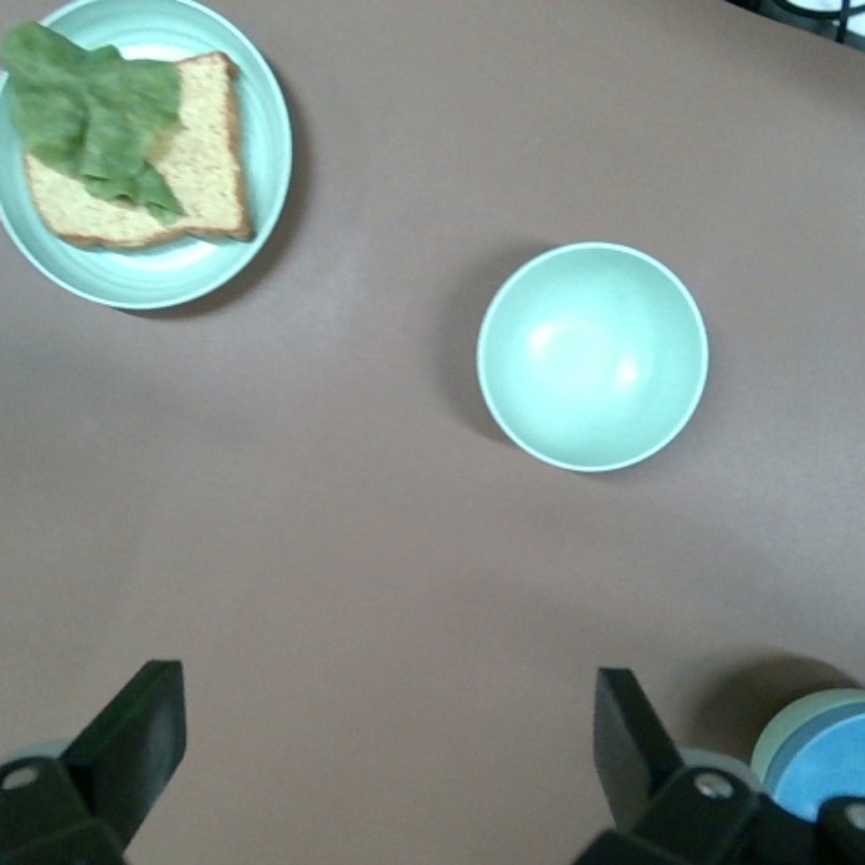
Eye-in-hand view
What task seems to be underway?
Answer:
Making a sandwich
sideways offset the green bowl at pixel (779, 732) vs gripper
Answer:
Right by 0.228 m
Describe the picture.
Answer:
A gripper's two black fingers hover over a grey-brown surface with a plate holding bread and a green leaf, an empty mint-green bowl, and a round blue and green item at the lower right.
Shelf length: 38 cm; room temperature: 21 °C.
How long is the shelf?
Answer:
The shelf is 38 cm long.
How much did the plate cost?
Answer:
I can't tell the plate's price from a photo.
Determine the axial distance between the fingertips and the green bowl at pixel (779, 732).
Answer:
0.264 m
